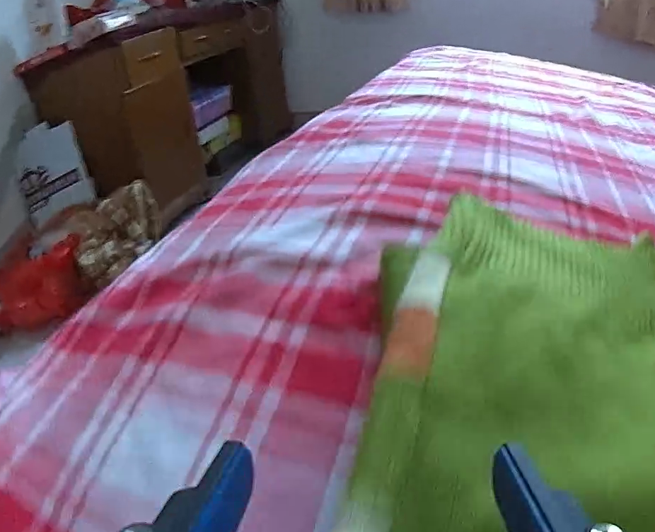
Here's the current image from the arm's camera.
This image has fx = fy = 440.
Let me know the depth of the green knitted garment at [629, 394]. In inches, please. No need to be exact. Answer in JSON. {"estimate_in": 6}
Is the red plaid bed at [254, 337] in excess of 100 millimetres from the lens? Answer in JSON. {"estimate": true}
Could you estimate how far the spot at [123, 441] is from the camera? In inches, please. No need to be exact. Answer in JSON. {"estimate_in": 7}
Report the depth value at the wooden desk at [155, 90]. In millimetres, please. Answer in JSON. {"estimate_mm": 1339}
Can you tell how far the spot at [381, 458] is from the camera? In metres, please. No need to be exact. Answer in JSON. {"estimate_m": 0.13}
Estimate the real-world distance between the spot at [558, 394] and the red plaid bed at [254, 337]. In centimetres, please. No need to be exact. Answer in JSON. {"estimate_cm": 14}
